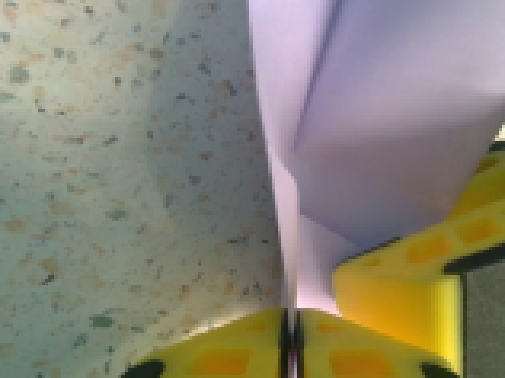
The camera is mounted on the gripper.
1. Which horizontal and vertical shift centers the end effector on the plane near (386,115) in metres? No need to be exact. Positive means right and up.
0.03, 0.05
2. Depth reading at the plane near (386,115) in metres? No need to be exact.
0.11
